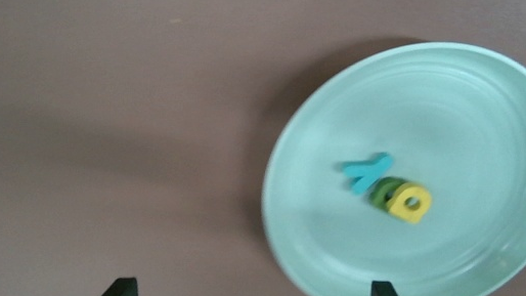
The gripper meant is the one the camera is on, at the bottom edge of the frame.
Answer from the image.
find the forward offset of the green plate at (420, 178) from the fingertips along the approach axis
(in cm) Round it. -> 11
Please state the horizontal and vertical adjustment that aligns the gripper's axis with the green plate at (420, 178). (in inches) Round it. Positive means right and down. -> 4, -1
